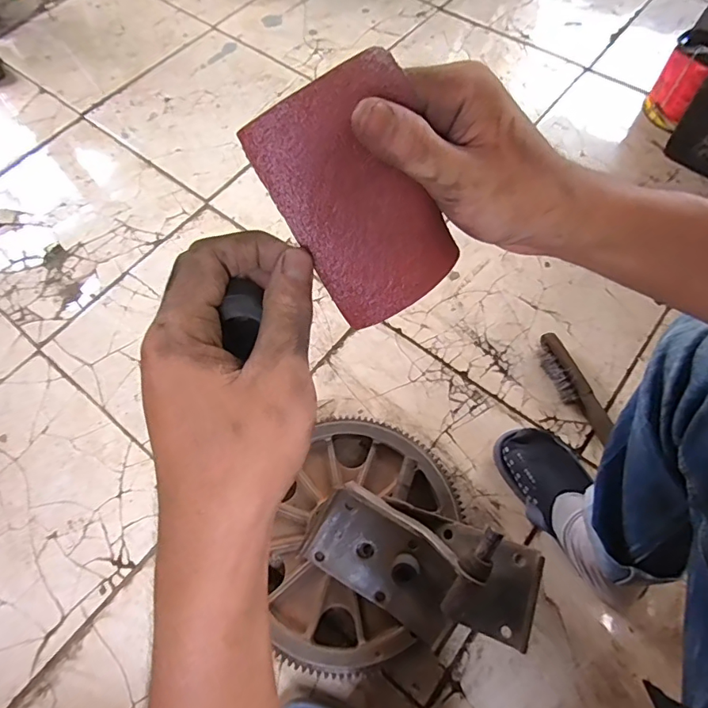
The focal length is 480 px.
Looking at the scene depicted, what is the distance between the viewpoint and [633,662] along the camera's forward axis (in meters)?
0.599

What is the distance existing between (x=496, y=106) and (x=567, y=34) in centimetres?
126.9

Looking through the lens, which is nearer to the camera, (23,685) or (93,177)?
(23,685)

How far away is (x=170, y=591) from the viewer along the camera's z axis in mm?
169

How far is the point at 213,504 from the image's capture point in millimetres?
165

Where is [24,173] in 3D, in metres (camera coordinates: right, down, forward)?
(-0.683, -0.374, 1.003)

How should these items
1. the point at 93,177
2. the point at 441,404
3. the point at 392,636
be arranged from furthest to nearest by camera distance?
the point at 93,177 → the point at 441,404 → the point at 392,636

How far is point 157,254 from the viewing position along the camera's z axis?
897 millimetres

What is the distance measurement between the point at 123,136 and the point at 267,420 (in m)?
1.087

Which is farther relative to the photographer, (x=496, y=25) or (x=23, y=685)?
(x=496, y=25)

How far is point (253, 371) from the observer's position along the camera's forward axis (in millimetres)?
177

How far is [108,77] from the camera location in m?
1.099

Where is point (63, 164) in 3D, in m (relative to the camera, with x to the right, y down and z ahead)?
(-0.603, -0.394, 1.004)

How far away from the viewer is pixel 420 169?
0.646 feet

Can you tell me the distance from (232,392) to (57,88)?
50.12 inches

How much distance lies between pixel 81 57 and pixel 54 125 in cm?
21.8

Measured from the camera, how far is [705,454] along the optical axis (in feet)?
1.044

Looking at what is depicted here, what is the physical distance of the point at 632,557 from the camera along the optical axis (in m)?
0.487

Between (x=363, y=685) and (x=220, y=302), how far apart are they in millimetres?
605

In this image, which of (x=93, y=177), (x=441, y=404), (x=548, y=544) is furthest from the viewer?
(x=93, y=177)

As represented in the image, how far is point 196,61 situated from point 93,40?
0.270 meters

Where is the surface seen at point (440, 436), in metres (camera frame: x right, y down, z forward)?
(0.134, 0.128, 0.745)
